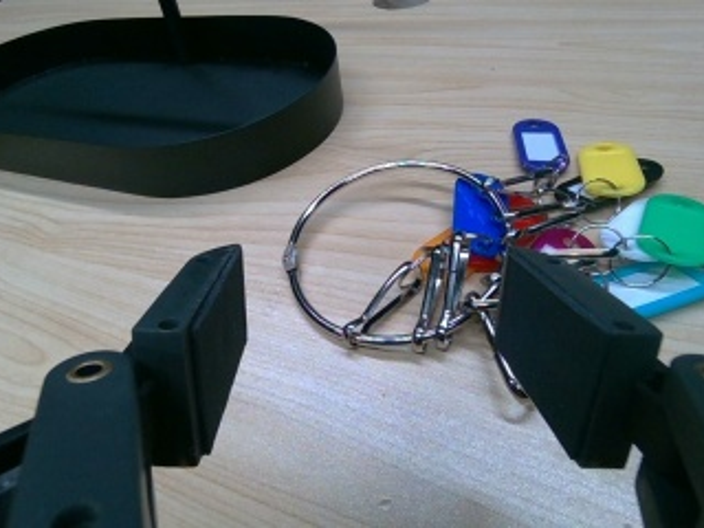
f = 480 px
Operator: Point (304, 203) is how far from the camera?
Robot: 21.8 centimetres
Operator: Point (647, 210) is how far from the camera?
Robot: 17.6 centimetres
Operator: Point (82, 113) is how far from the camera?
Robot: 31.3 centimetres
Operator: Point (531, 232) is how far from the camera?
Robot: 17.0 centimetres
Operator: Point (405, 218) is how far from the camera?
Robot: 20.2 centimetres
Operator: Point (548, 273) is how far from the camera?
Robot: 8.8 centimetres
